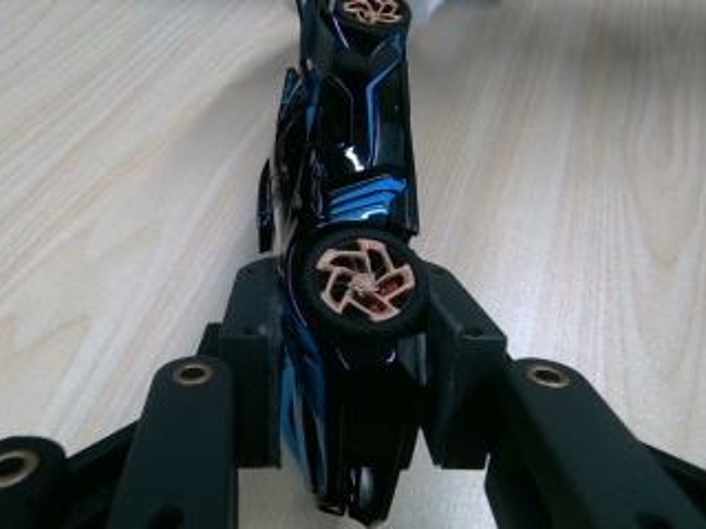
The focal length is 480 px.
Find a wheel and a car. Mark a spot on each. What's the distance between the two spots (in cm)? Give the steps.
Wheel: pixel (360, 292), depth ≈ 7.8 cm
Car: pixel (338, 190), depth ≈ 8.6 cm
Offset across the image ≈ 1.8 cm
Depth offset = 8.6 − 7.8 = 0.8 cm
Total distance = √(offset across the image² + depth offset²) = √(1.8² + 0.8²) = 2.0 cm
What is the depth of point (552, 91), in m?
0.21
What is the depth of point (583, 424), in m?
0.06
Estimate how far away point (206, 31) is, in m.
0.24
